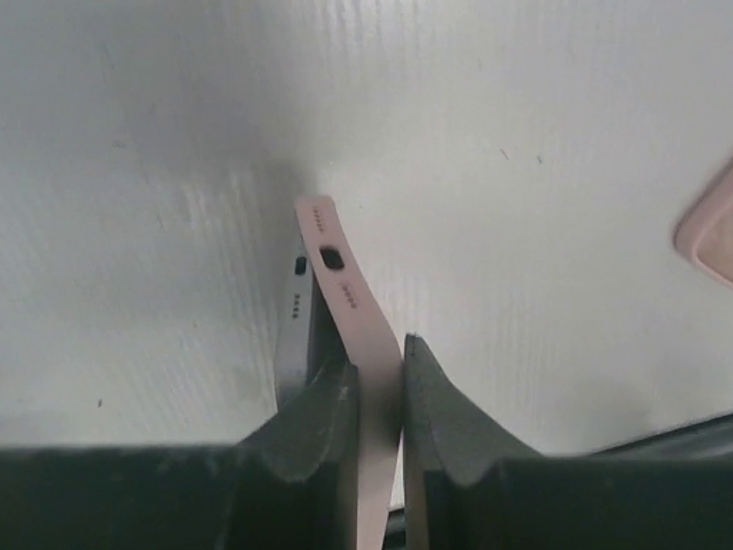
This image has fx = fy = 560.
<question>How much further from the lens than the pink case wall at (x=357, y=310) is the spot at pixel (x=247, y=380)?</question>
<answer>0.106m</answer>
<question>I'd like the distance from the camera to the spot at pixel (x=693, y=317).</question>
<answer>0.281m</answer>
<question>Quick one: the spot at pixel (x=209, y=62) or the spot at pixel (x=612, y=66), which is farther out from the camera?</question>
<answer>the spot at pixel (x=612, y=66)</answer>
<question>Roughly how far is the spot at pixel (x=213, y=410) from the pink case wall at (x=357, y=310) in the actual scene?</question>
<answer>0.137m</answer>
<question>Between the spot at pixel (x=209, y=62) and the spot at pixel (x=405, y=115), what's the distance?</question>
<answer>0.063m</answer>
<question>Tell me the distance from the viewpoint to the spot at pixel (x=213, y=410).</question>
<answer>0.237m</answer>
<question>Say how far the spot at pixel (x=247, y=380) is from the spot at pixel (x=612, y=66).</question>
<answer>0.184m</answer>
